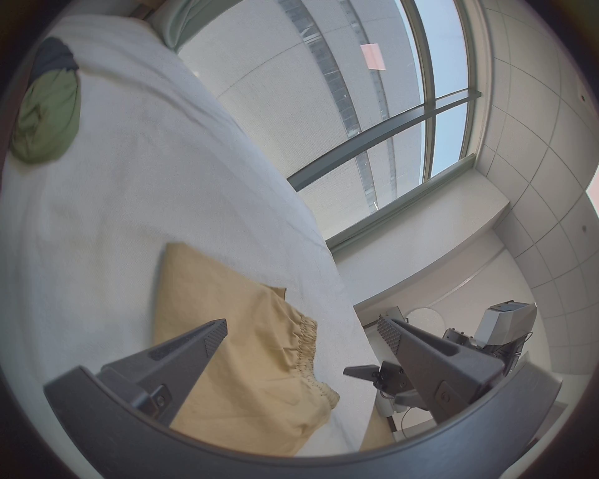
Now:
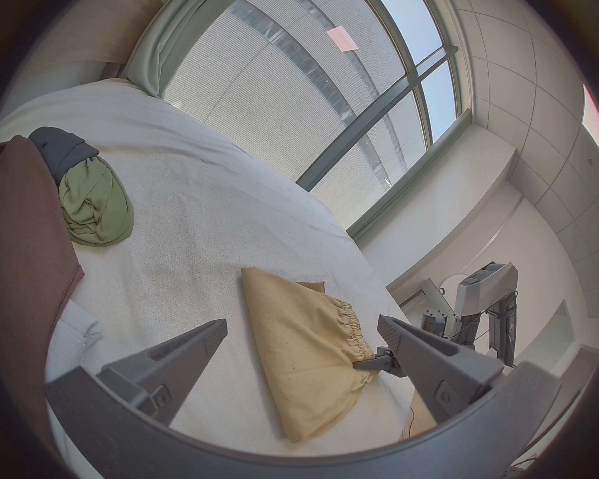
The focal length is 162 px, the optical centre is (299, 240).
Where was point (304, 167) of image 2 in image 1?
[297, 167]
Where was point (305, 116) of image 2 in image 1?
[314, 115]
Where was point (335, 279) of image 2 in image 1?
[301, 288]
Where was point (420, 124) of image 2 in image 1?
[423, 156]
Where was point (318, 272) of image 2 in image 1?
[282, 275]
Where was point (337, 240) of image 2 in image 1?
[314, 247]
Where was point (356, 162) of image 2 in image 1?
[350, 179]
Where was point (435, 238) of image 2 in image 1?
[410, 269]
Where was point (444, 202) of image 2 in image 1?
[426, 236]
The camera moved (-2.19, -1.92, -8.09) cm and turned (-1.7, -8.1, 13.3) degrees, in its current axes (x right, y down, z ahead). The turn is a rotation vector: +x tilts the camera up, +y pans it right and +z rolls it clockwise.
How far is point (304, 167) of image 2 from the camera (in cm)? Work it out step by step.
In image 1: (297, 167)
Lens distortion: small
With the camera's turn undone = (297, 167) rotated by (1.7, 8.1, -13.3) degrees = (302, 161)
Shift in y = 161 − 167 = -6 px, too small to triangulate
Estimated depth ≈ 141.4 cm
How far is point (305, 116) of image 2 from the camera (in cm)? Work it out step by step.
In image 1: (314, 115)
Lens distortion: too large to triangulate
Estimated depth ≈ 106.2 cm
